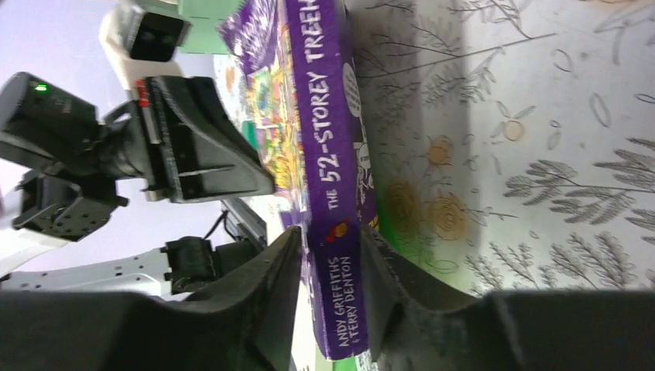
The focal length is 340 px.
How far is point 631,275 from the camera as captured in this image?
4.77 inches

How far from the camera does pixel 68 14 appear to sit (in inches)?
26.27

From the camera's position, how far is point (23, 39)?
641mm

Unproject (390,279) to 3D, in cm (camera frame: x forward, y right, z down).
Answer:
(8.3, 1.6, 2.3)

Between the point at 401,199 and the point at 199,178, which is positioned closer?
the point at 401,199

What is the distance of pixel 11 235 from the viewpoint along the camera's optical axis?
12.77 inches

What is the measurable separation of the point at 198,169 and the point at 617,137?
25.9 cm

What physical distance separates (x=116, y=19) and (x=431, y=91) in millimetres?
246

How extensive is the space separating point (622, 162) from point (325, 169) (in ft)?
0.36

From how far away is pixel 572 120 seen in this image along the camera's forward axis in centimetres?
13.2

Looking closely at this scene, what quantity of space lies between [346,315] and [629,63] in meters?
0.14

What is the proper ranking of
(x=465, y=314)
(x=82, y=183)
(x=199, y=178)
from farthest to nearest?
(x=82, y=183) → (x=199, y=178) → (x=465, y=314)

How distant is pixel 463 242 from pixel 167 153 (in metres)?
0.23

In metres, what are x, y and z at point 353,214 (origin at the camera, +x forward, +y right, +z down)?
(0.138, 0.011, 0.012)

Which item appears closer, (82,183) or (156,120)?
(156,120)

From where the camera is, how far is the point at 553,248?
0.476 ft

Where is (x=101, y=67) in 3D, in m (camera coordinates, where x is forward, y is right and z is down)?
(0.707, -0.472, -0.246)

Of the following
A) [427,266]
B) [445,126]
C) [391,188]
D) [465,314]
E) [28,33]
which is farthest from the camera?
[28,33]

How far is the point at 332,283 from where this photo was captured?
13.9cm

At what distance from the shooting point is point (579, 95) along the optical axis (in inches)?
5.06

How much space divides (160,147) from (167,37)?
9.1cm

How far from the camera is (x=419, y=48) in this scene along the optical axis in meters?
0.20

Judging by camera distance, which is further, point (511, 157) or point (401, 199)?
point (401, 199)
